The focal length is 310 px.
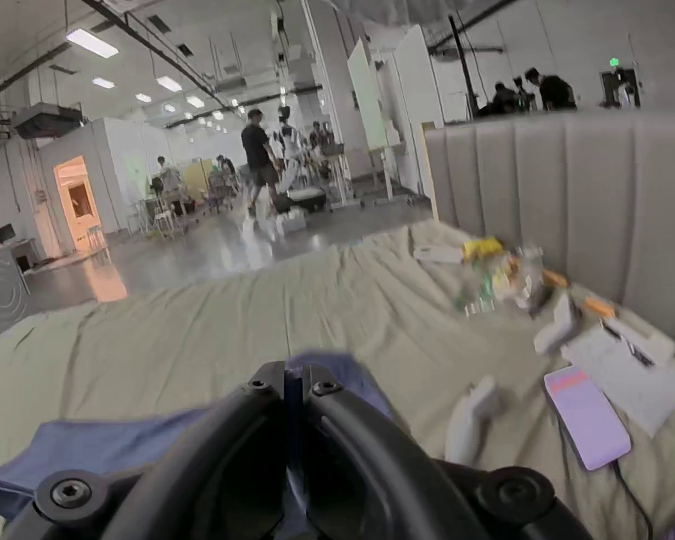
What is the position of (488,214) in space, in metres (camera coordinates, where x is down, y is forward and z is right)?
(-0.144, 0.817, 0.433)

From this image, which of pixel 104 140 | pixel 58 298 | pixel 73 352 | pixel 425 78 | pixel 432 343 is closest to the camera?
pixel 432 343

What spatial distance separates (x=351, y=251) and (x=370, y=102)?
3.478 meters

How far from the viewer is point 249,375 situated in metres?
0.541

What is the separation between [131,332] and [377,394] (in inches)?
27.73

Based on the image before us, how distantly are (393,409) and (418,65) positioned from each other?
9.514ft

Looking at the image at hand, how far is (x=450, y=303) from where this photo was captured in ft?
2.072

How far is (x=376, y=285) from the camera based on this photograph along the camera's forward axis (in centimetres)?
78.8

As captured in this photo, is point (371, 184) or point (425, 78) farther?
point (371, 184)

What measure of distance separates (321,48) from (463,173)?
18.782 feet

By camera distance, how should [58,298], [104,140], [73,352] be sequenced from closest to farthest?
[73,352], [58,298], [104,140]

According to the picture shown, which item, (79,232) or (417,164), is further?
(79,232)

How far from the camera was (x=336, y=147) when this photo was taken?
394.9cm

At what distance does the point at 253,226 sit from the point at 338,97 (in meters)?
3.152

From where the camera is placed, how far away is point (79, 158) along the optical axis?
17.448 feet

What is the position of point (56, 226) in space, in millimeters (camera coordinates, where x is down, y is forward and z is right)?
(-873, 5440, -6820)

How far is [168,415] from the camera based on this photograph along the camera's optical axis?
0.449 meters

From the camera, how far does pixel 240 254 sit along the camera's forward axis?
3.125 meters

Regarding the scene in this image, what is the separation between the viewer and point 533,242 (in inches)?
26.03

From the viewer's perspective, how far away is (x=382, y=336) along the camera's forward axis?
58.8 cm

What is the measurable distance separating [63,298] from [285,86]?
643.9 centimetres

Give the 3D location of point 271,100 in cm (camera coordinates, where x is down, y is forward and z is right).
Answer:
(-416.5, 674.7, -155.0)
